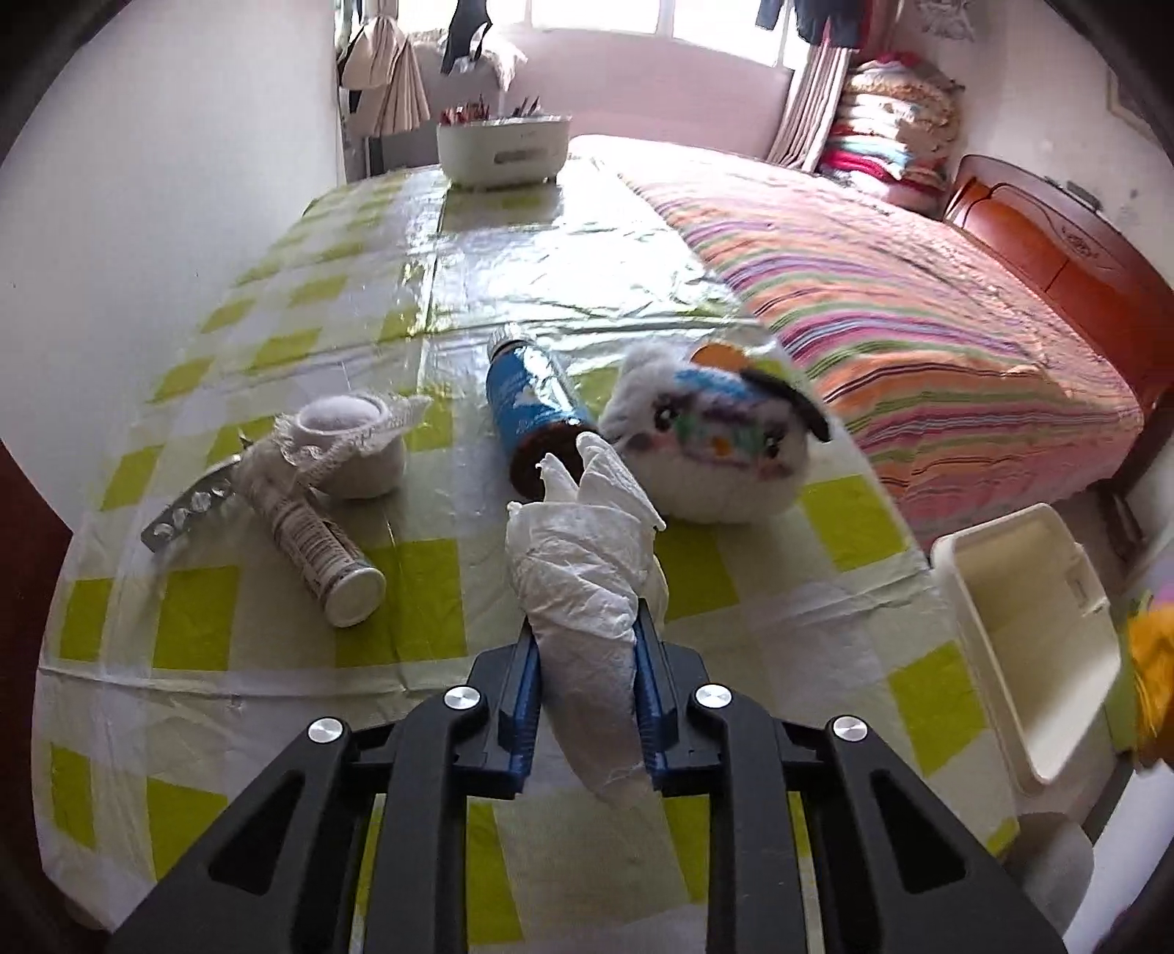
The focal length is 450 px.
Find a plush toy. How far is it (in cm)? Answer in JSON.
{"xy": [716, 448], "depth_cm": 17.4}
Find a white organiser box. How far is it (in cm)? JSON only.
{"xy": [503, 147], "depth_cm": 50.8}
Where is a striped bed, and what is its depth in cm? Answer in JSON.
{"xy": [918, 331], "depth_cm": 36.7}
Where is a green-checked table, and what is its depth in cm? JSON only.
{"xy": [221, 610], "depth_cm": 15.3}
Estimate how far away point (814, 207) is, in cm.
71.8
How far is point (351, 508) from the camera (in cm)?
19.5
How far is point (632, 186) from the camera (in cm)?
69.5
